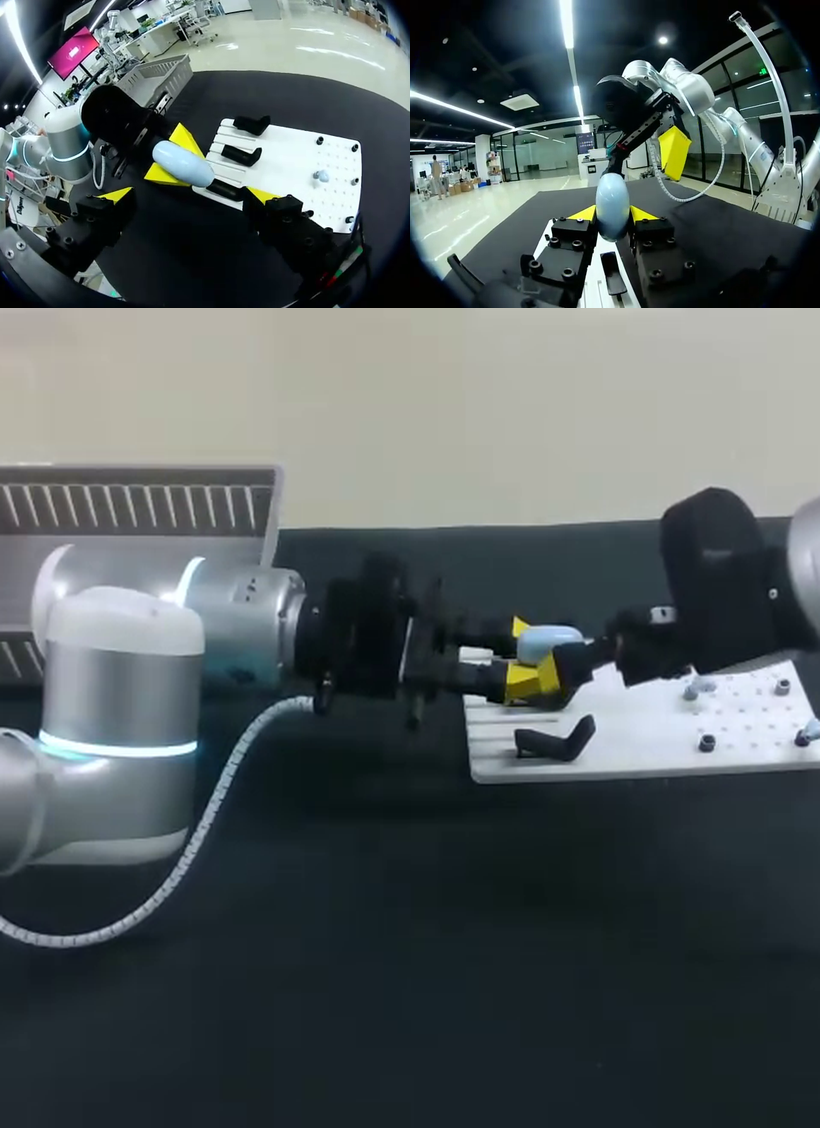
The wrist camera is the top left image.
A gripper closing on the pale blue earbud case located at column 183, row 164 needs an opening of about 2.3 cm.
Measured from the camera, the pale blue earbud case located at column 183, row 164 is 10.7 cm away.
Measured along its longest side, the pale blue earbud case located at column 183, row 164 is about 5.4 cm.
